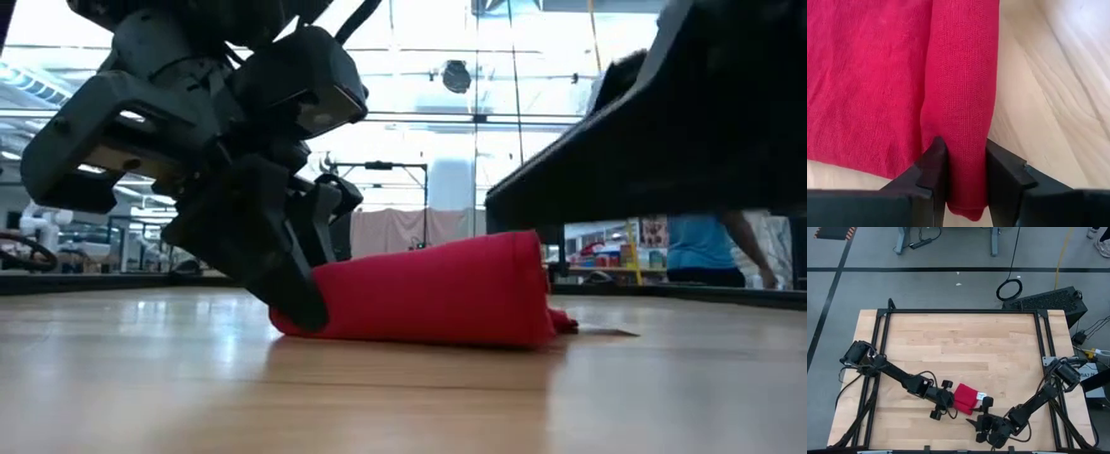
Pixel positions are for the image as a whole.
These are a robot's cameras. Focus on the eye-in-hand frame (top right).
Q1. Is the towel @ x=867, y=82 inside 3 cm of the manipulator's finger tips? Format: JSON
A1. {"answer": false}

